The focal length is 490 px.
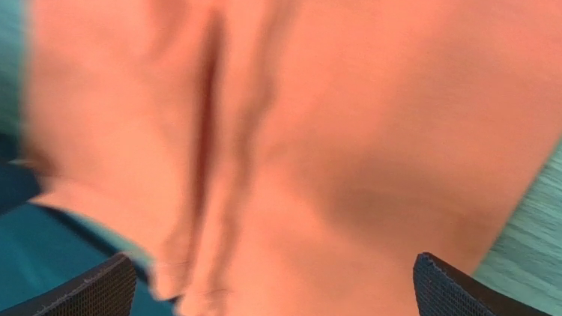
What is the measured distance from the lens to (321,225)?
0.631 ft

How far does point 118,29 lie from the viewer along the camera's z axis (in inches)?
8.09

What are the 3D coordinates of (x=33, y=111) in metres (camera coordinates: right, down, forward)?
(-0.126, -0.023, 0.252)

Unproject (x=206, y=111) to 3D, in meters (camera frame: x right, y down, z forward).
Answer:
(-0.031, -0.019, 0.204)

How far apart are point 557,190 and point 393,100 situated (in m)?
0.057

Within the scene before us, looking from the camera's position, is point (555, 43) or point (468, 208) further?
point (468, 208)

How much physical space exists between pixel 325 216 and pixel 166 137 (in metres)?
0.077

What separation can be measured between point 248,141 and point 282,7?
0.175 ft

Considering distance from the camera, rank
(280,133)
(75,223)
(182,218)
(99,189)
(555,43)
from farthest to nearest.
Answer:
(75,223) → (99,189) → (182,218) → (280,133) → (555,43)

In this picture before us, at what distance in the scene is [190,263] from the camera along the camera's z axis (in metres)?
0.231

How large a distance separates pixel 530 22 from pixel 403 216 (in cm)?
7.4

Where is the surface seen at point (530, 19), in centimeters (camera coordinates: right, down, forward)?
(6.8, -3.8, 13.6)

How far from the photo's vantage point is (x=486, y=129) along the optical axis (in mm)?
151

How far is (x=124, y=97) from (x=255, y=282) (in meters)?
0.100

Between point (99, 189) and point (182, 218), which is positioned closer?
point (182, 218)

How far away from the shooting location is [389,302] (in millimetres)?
188

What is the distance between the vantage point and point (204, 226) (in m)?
0.219

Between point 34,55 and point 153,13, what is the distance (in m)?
0.083

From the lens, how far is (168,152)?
214 mm

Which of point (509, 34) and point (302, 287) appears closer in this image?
point (509, 34)

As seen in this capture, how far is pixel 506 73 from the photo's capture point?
0.143 metres

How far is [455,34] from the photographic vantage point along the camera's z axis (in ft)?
0.482

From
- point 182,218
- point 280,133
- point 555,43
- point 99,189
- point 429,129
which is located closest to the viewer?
point 555,43
